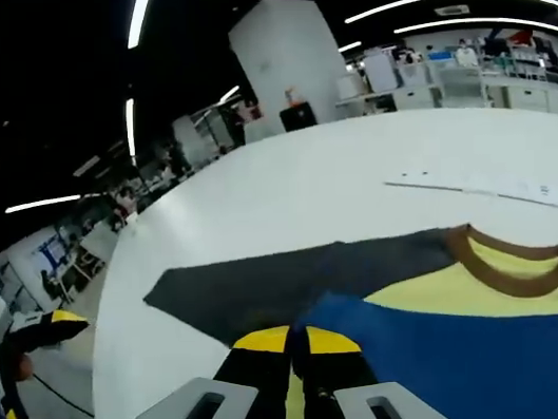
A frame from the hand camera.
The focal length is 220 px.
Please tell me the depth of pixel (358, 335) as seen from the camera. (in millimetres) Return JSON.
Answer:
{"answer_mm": 138}
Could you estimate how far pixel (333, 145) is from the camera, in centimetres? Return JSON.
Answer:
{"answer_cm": 60.2}
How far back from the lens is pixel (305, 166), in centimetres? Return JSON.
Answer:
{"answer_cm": 53.9}
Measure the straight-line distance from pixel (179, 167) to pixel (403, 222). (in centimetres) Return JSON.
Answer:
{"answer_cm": 526.5}
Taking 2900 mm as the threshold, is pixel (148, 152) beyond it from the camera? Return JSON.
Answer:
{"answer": true}
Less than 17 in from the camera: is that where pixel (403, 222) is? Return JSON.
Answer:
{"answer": true}
